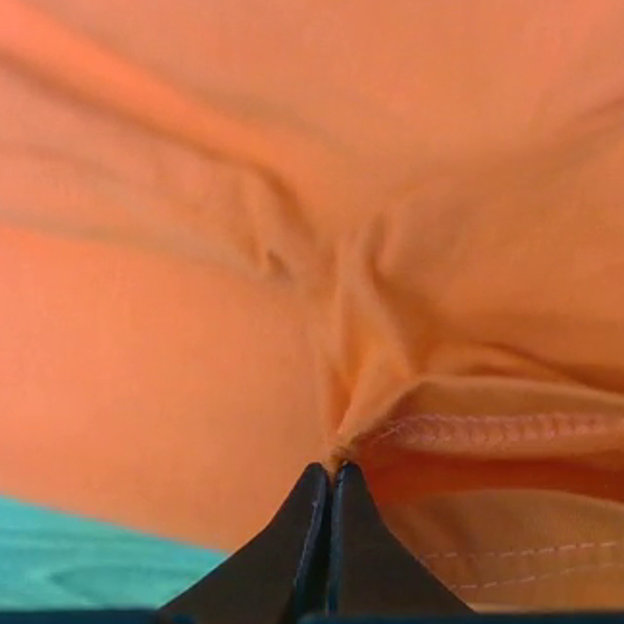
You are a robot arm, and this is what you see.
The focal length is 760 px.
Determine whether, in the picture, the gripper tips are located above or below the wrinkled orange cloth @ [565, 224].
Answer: below
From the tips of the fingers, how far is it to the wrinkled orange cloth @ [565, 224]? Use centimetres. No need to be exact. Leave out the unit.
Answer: 7
